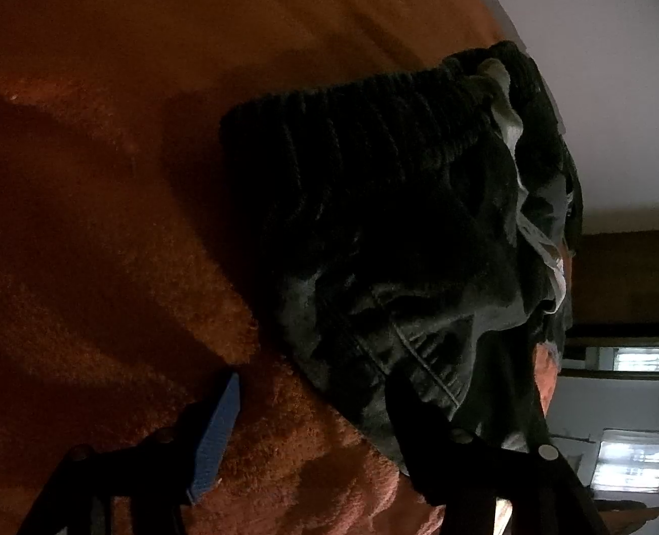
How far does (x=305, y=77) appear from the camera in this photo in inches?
5.45

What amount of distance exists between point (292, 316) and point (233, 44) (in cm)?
12.6

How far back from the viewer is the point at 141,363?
89mm

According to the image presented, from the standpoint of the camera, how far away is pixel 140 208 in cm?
9.1

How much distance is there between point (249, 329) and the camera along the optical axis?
0.118m

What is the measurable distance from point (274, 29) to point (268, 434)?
0.652ft

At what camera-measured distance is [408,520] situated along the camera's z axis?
204 millimetres

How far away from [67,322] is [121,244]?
3.2cm

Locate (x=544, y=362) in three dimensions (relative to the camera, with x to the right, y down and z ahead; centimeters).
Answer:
(42.9, 17.7, 48.8)

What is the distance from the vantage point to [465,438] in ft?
0.240

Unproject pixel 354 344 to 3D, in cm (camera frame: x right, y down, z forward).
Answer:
(1.0, 2.9, 11.7)

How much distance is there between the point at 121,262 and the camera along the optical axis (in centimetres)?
8.6

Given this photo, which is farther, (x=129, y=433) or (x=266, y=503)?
(x=266, y=503)

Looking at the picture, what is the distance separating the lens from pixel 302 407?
135 mm

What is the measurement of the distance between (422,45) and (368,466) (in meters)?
0.339

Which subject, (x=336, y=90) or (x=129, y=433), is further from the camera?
(x=336, y=90)
